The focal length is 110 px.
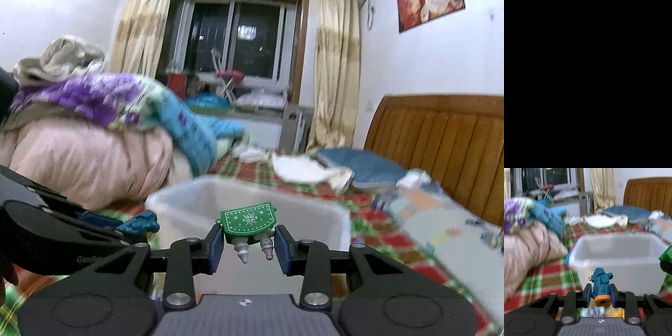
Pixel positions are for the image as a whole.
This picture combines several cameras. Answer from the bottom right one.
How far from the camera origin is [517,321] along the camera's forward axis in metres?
0.048

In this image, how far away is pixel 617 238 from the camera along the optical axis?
14.99 inches

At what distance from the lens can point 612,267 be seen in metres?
0.240

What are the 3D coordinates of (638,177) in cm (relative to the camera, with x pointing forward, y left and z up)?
(123.0, -67.9, 110.3)

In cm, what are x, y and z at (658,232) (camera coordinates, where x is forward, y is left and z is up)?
(66.7, -49.1, 14.8)

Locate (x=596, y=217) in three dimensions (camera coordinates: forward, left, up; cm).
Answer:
(117.1, -8.0, 36.8)

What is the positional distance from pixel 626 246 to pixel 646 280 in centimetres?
16.3

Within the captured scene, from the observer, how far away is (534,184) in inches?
83.31

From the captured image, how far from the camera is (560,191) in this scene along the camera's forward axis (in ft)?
7.163

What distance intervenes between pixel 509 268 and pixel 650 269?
0.453m

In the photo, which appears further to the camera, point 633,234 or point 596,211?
point 596,211

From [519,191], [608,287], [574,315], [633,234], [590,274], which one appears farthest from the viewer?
[519,191]

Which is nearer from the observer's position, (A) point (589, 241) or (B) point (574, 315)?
(B) point (574, 315)

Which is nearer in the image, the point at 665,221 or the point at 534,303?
the point at 534,303

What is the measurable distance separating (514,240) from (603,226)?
717 millimetres

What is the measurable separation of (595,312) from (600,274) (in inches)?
6.03

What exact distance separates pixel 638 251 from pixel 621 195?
5.846 feet

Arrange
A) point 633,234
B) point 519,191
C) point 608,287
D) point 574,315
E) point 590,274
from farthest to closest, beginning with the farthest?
point 519,191 > point 633,234 > point 590,274 > point 608,287 > point 574,315

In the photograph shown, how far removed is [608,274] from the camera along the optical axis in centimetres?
15.3

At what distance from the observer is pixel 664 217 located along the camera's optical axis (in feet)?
2.649

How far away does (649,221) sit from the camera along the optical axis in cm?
90.3

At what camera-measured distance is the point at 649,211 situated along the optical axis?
1101mm

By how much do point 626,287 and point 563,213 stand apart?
1167mm
